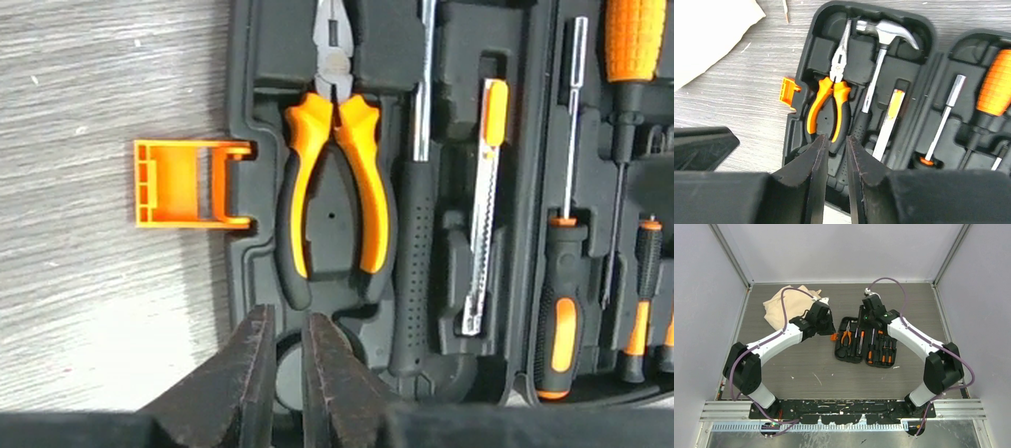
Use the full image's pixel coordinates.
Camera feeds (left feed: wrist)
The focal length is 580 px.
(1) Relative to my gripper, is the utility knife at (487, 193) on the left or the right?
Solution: Right.
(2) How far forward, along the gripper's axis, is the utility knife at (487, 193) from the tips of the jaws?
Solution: 116 millimeters.
